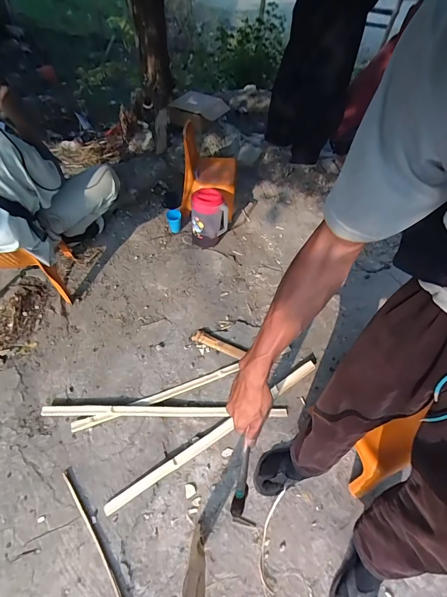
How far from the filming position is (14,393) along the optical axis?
124.2cm

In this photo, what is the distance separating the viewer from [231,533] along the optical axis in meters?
1.043

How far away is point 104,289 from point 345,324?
3.731ft

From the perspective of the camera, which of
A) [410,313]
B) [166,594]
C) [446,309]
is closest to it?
[446,309]

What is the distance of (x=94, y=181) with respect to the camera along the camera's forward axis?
4.464 feet

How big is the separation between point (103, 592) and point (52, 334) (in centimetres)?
92.0

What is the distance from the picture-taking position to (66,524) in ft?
3.346

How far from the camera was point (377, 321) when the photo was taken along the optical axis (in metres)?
0.604

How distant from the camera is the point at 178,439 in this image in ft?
3.971

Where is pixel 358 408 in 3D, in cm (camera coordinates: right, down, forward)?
(30.9, 25.2, 75.8)

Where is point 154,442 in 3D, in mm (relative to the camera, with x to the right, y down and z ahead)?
(-251, 519, 1199)

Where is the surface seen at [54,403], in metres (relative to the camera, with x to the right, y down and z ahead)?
(-0.638, 0.393, 1.245)

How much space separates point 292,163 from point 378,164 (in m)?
2.220

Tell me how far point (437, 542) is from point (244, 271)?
1319mm

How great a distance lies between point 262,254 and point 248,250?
0.084 meters

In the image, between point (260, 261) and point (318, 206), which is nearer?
point (260, 261)

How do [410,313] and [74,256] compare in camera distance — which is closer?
[410,313]

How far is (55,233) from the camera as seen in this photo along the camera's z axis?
138.1cm

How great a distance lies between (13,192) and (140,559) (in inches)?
47.89

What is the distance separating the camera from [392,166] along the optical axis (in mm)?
277

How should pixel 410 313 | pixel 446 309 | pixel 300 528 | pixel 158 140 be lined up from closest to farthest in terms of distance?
pixel 446 309 < pixel 410 313 < pixel 300 528 < pixel 158 140

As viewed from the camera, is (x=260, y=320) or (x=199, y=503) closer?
(x=199, y=503)

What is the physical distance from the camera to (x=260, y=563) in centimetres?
100.6
